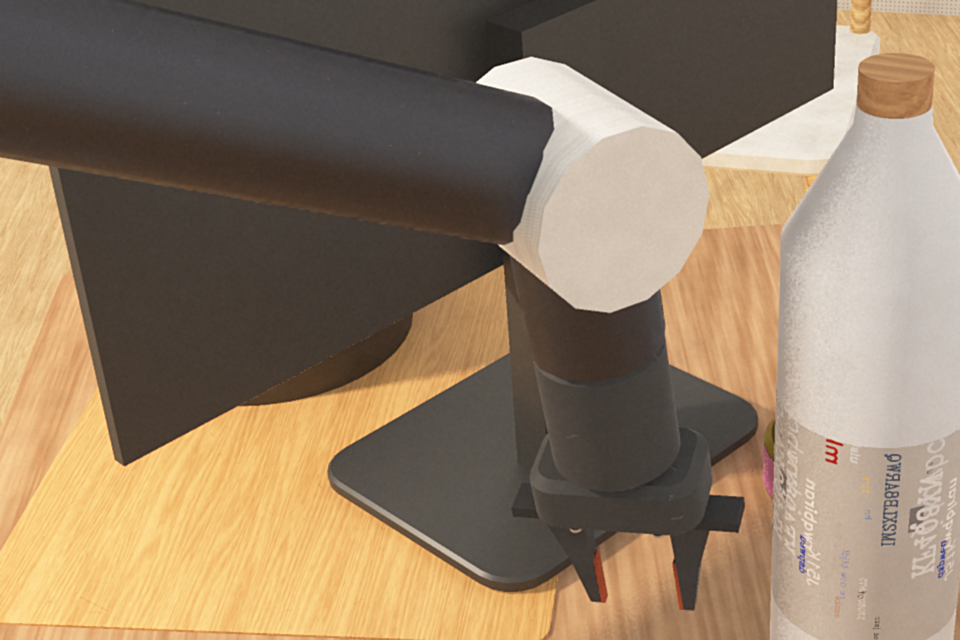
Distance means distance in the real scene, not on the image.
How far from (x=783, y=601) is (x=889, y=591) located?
5.8cm

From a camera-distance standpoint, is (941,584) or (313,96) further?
(941,584)

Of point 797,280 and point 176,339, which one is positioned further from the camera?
point 176,339

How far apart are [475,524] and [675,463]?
0.283 meters

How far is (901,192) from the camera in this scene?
0.670 m

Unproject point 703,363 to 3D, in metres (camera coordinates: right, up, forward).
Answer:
(0.142, -0.028, 1.062)

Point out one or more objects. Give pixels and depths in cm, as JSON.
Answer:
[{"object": "bottle", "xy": [871, 379], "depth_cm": 69.7}]

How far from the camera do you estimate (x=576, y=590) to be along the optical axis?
883mm

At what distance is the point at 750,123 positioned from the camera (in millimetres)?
1015

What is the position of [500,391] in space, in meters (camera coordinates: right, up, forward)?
(0.013, -0.044, 1.030)

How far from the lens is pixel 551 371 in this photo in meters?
0.618

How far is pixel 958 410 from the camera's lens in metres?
0.715

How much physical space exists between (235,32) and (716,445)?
1.753 feet

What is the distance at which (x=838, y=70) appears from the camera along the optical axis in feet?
7.164

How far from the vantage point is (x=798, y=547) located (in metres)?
0.766

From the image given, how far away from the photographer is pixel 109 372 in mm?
739

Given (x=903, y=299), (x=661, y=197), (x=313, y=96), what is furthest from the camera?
(x=903, y=299)

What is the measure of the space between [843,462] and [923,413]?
41 millimetres
